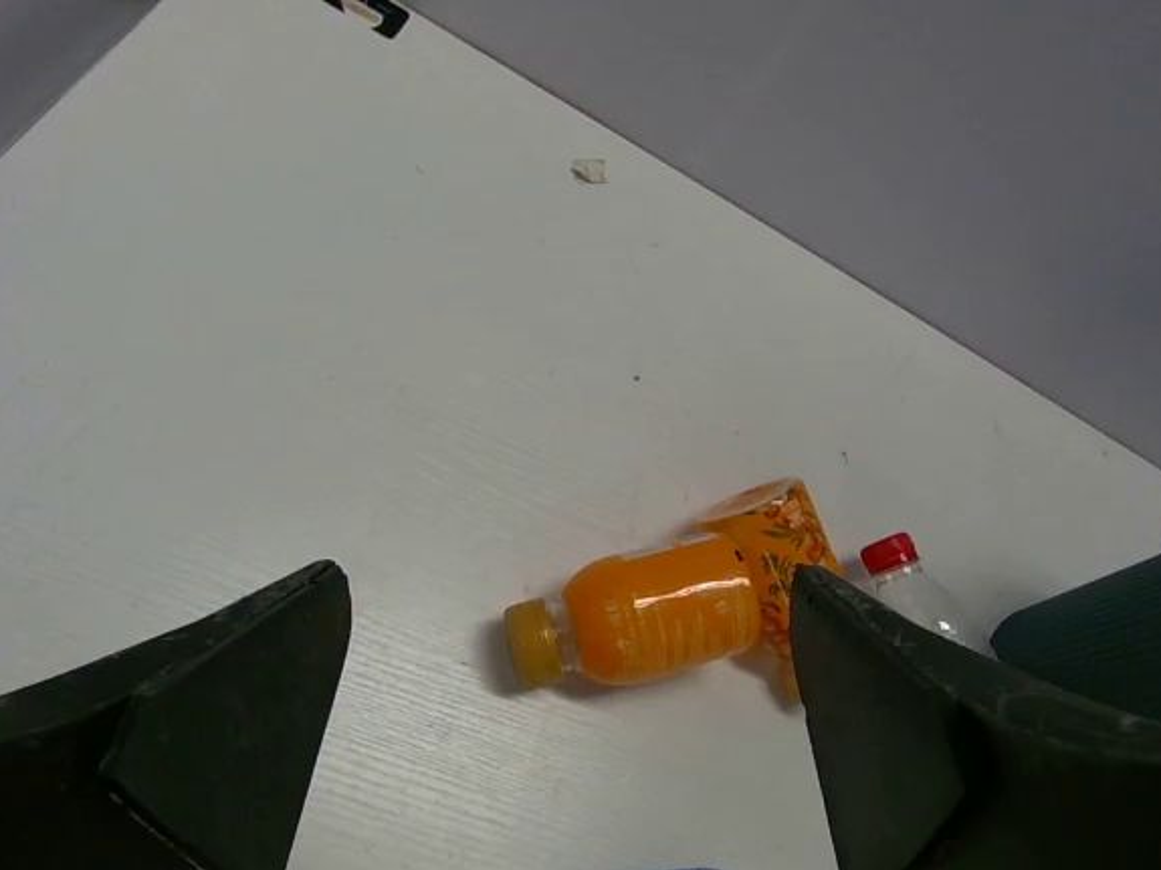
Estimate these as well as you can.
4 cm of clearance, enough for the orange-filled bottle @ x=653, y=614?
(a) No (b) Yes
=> a
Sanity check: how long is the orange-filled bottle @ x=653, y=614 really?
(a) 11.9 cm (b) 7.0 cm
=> a
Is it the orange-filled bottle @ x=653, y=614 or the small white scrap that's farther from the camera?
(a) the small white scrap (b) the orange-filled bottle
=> a
